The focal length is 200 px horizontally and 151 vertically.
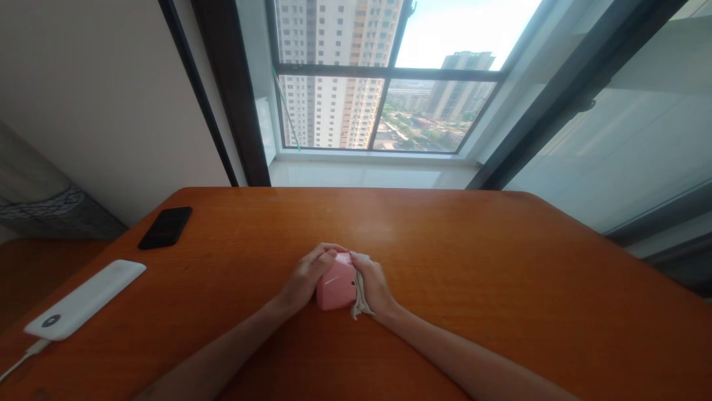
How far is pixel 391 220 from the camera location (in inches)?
22.84

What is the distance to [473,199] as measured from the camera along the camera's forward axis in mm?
716

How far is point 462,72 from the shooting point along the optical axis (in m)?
2.02

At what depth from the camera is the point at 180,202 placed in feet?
1.82

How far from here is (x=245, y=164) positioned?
26.41 inches

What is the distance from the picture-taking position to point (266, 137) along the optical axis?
5.931 feet

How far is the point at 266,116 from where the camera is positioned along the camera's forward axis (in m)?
1.67

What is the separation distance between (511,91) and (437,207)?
2.06 m

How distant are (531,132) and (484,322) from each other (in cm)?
76.1

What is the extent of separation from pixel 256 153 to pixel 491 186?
97.3 centimetres

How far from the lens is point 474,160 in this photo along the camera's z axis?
8.346 feet

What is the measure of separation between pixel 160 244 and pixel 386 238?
54.3 cm

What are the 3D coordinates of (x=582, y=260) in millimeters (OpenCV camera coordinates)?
(501, 172, 569)

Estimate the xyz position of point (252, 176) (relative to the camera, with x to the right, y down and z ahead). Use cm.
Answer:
(-39.7, -12.2, 71.2)

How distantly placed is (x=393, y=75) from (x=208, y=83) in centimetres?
187.4

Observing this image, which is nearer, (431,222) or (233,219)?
(233,219)

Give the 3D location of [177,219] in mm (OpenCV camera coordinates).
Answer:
(-486, 73, 490)

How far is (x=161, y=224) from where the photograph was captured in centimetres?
47.1

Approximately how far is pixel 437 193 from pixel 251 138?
2.186 ft
